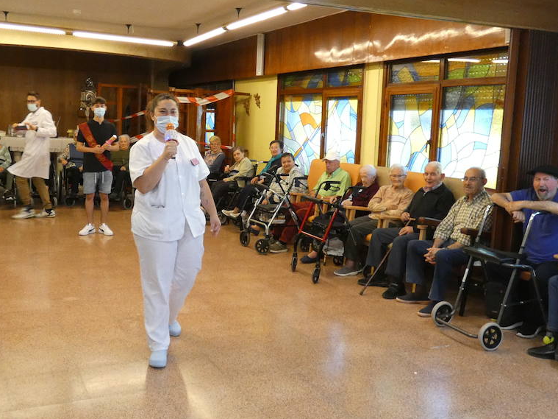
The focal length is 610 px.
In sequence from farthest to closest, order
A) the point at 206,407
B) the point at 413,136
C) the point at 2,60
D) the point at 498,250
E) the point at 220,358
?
the point at 2,60
the point at 413,136
the point at 498,250
the point at 220,358
the point at 206,407

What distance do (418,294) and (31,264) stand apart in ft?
11.5

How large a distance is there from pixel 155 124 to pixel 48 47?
8298mm

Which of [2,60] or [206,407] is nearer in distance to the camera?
[206,407]

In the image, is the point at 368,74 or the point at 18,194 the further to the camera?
the point at 18,194

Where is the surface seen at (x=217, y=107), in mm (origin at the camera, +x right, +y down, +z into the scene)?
(-1180, -1944, 11470)

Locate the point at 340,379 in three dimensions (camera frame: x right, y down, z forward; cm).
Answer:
(34, 96, 354)

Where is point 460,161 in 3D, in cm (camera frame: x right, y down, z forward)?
(191, -51, 663)

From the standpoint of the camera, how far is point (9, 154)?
9.72 meters

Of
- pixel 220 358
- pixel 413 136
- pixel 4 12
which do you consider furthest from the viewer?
pixel 4 12

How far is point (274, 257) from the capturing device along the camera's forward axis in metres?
6.60

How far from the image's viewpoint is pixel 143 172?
3302mm

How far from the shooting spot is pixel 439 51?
6.44 meters

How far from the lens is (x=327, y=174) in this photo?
7.21 m

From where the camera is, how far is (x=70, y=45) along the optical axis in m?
10.6

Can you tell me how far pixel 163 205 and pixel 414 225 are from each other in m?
2.71

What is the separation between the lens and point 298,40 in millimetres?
8904

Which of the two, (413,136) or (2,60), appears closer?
(413,136)

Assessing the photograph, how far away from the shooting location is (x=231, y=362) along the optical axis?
3665mm

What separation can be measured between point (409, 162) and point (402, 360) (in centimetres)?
379

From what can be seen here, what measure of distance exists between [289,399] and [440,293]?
197cm

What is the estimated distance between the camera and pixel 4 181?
10.3 meters

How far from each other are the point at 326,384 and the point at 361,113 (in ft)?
16.5
